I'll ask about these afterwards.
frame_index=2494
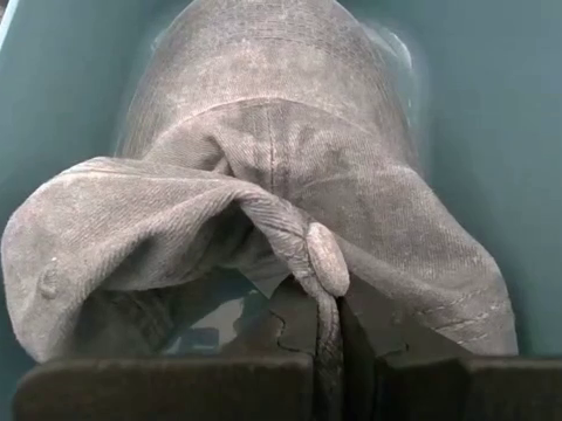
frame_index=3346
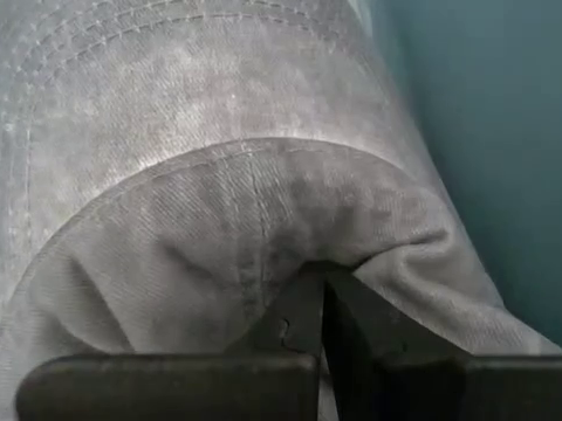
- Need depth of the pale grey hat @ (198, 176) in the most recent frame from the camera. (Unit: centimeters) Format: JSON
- {"answer_cm": 8.3}
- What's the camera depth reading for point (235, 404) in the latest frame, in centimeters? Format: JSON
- {"answer_cm": 3.5}
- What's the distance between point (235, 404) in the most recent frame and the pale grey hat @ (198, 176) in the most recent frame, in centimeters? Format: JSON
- {"answer_cm": 5.7}
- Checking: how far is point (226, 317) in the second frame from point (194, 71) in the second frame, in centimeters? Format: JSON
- {"answer_cm": 6.2}
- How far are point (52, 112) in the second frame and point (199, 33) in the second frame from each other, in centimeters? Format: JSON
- {"answer_cm": 4.2}
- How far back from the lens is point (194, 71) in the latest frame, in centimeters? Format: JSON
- {"answer_cm": 9.1}
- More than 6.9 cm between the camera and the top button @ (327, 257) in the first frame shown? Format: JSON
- {"answer": true}
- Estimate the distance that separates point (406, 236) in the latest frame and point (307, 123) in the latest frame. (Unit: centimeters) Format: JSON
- {"answer_cm": 3.9}
